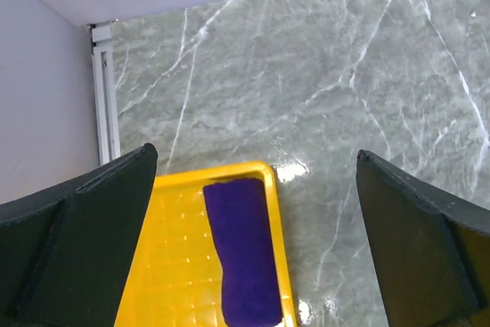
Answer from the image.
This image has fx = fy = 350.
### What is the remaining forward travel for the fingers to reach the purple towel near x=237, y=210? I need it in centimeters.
8.1

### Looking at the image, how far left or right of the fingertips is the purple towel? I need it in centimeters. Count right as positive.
-3.0

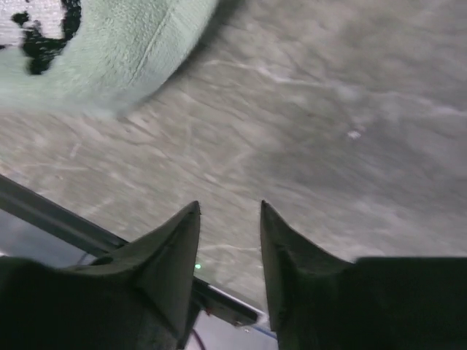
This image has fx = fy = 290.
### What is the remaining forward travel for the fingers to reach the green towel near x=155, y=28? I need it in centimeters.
3.4

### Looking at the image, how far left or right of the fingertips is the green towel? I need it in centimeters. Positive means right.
-2.8

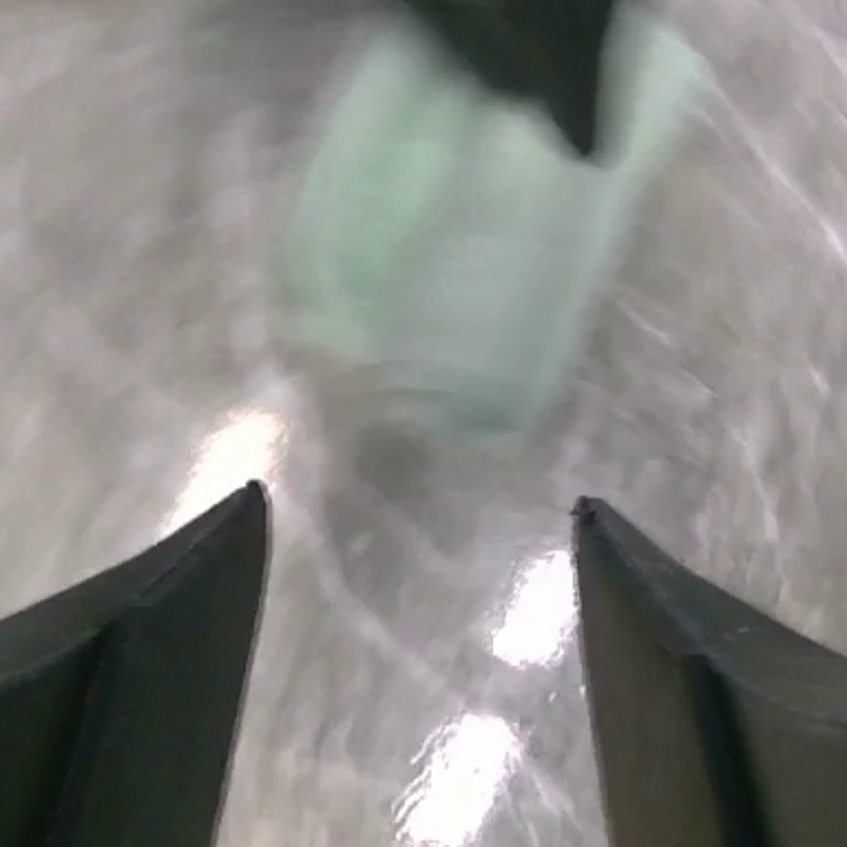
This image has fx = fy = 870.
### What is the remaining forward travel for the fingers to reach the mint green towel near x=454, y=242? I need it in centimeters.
14.3

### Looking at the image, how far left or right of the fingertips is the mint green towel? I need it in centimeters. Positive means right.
+0.4

